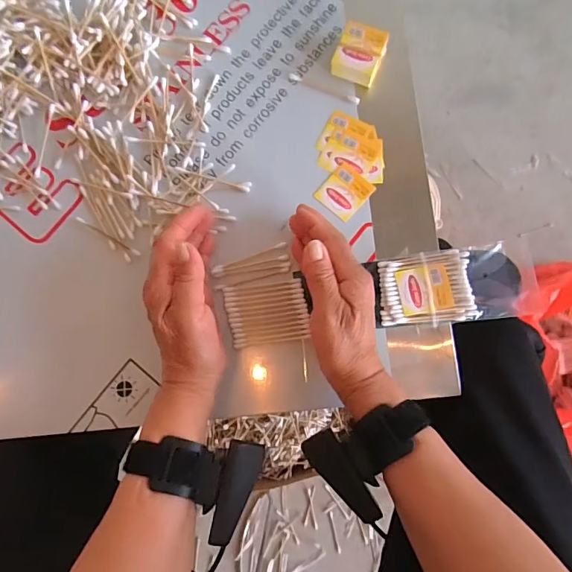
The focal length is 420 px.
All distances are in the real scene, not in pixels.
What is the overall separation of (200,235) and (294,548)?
2.142 ft

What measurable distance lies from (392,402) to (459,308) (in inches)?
4.72

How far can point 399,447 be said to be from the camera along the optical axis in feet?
0.921

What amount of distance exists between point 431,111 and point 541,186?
0.881ft

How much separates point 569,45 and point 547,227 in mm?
413

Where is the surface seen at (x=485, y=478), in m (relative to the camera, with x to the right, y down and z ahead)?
(0.155, 0.150, 0.328)

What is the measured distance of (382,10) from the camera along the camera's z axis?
412 millimetres

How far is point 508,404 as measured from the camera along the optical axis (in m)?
0.345

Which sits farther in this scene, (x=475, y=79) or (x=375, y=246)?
(x=475, y=79)

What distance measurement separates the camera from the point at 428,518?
262mm

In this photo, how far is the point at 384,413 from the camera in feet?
0.950

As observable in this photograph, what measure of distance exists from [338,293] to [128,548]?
0.687 ft

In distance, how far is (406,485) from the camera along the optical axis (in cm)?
27.6

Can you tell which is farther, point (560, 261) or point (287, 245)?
point (560, 261)

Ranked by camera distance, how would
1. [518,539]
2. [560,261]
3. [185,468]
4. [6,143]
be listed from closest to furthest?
1. [518,539]
2. [185,468]
3. [6,143]
4. [560,261]

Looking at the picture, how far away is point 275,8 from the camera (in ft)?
1.381

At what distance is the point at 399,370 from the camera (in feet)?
1.207

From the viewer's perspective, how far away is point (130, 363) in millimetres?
379

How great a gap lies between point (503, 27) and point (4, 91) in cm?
96.1

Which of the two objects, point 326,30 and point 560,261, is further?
point 560,261

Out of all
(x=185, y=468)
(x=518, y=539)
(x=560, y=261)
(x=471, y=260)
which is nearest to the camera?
(x=518, y=539)

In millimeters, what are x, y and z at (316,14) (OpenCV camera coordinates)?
(30, -269, 417)

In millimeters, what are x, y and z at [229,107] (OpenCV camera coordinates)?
(-55, -173, 408)
